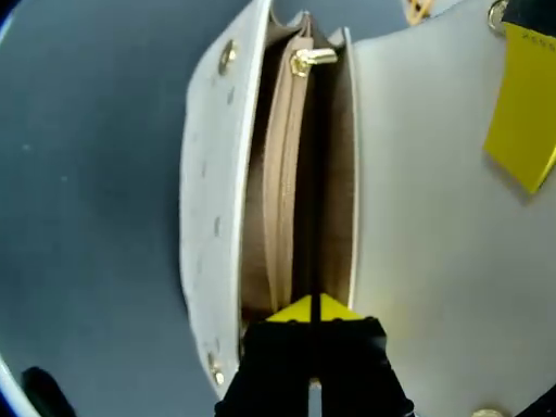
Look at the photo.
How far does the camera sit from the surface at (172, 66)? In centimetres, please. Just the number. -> 15.2
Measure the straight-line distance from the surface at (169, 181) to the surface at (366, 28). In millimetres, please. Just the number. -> 358
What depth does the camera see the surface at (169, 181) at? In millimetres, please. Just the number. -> 164
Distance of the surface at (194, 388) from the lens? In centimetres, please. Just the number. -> 17.2
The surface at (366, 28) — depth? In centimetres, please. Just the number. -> 26.6
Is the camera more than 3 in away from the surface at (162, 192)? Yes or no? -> yes
